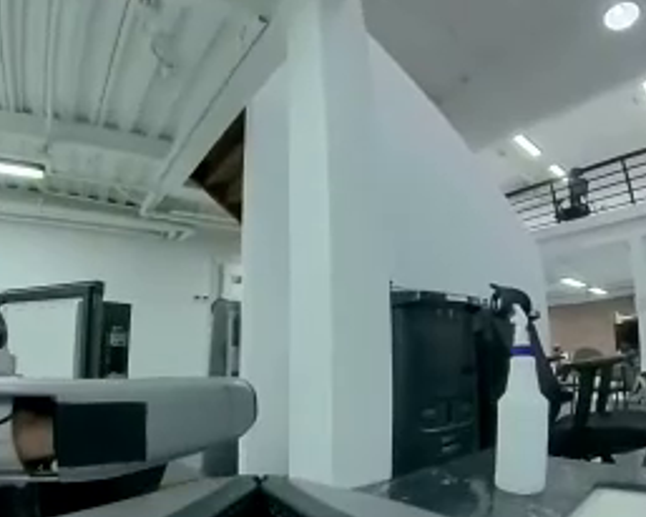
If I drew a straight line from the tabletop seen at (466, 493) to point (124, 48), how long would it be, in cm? ~251.0 centimeters
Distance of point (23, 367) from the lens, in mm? ~667 millimeters
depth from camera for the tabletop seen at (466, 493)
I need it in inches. ~19.2 inches
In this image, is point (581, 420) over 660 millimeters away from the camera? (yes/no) Yes
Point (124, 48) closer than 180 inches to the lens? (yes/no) Yes
